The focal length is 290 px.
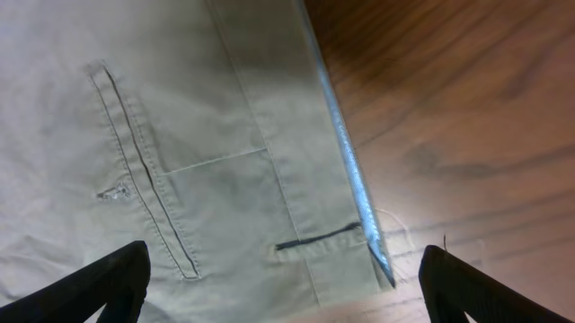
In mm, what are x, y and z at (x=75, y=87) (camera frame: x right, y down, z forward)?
(-125, -43, 172)

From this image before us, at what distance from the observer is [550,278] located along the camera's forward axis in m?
0.164

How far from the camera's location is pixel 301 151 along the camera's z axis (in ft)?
0.535

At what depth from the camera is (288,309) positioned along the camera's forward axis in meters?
0.199

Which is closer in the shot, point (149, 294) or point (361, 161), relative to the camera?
point (361, 161)

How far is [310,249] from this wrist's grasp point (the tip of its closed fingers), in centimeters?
9.1

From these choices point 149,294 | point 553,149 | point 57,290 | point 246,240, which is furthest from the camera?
point 149,294

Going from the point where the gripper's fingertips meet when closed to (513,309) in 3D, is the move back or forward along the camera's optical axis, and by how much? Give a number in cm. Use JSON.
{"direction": "back", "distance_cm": 3.6}

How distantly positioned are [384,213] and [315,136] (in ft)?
0.197

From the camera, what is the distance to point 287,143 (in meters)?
0.163

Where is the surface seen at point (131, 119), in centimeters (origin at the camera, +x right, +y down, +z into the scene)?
(-9.1, -2.4, 17.3)

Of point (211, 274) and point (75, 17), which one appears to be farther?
point (211, 274)

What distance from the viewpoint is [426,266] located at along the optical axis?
0.306 feet

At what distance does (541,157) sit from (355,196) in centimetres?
9.4

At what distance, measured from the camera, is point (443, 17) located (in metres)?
0.133

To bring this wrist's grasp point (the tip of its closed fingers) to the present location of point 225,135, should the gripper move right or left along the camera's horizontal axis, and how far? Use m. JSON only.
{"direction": "left", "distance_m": 0.034}

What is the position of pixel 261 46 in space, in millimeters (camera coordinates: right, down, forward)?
(-12, -58, 149)

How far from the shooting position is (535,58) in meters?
0.132

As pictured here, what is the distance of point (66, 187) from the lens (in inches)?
7.71

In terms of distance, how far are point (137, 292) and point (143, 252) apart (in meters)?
0.012

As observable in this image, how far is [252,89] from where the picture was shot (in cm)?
15.6

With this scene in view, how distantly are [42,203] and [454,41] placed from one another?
27.3 centimetres

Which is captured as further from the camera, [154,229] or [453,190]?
[154,229]

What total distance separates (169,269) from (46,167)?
0.107 m

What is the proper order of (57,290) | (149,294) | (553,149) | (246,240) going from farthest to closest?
(149,294) > (246,240) > (553,149) > (57,290)

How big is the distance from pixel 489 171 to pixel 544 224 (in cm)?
4.3

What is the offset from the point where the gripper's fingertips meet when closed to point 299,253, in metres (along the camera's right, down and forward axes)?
(0.010, 0.024, 0.089)
